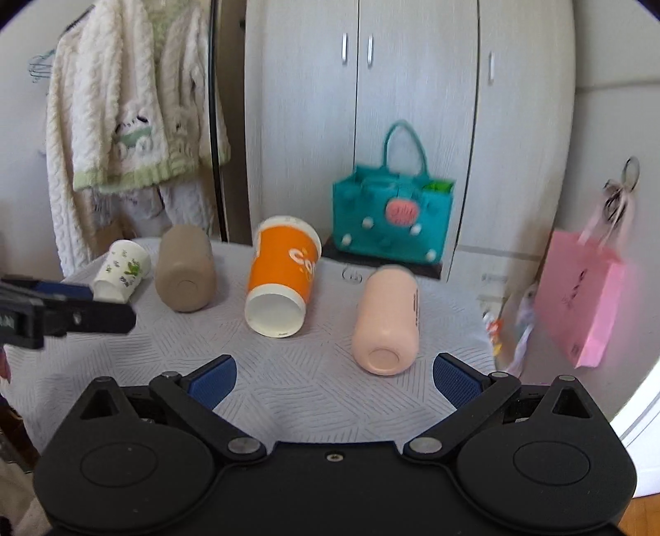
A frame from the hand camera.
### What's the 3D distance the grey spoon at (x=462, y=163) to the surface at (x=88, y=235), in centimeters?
not found

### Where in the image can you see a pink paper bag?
(x=582, y=297)

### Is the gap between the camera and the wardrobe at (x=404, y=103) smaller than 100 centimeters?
yes

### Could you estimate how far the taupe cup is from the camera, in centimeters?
29.5 centimeters

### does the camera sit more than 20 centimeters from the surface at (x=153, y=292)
yes

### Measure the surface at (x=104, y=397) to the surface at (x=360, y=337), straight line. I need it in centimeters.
20.5 centimeters

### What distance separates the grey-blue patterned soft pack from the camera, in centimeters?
not in the image

